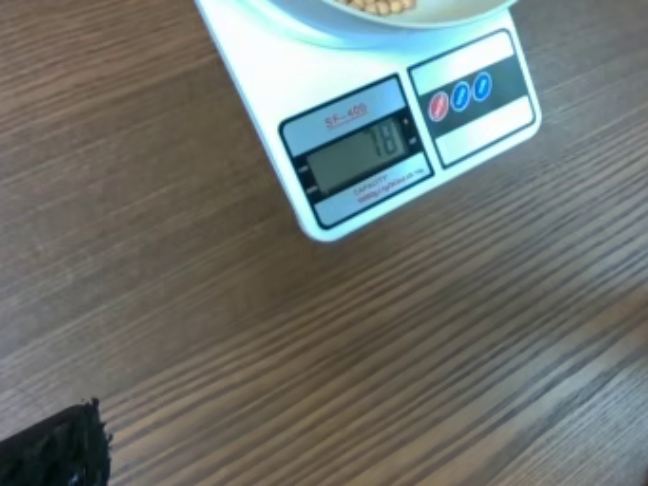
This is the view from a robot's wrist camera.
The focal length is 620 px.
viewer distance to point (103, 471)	10cm
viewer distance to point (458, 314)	33cm
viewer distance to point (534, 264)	35cm
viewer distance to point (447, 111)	31cm
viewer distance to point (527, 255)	35cm
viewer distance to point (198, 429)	30cm
